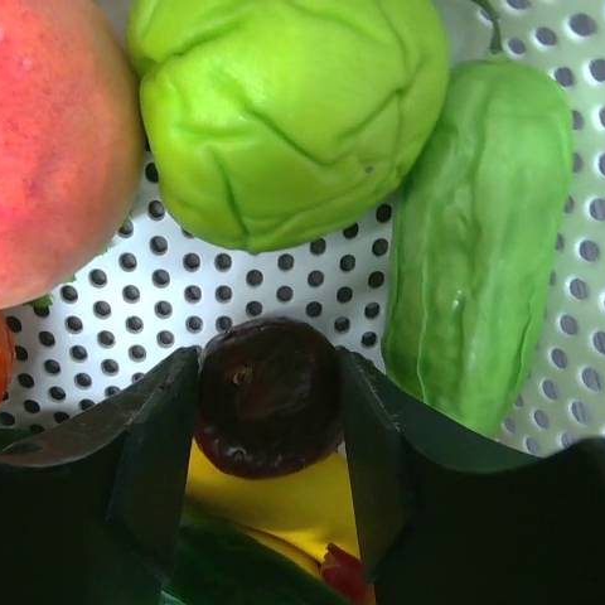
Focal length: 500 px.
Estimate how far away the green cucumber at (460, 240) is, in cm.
12.8
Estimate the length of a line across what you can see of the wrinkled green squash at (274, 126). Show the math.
Physical size ≈ 5.9 cm
Edges: (145, 126), (432, 126)
Size in the image = 432 - 145 = 287 px
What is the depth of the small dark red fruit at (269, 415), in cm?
14.7
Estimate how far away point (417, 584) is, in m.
0.074
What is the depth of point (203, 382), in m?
0.143
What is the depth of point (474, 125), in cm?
11.3
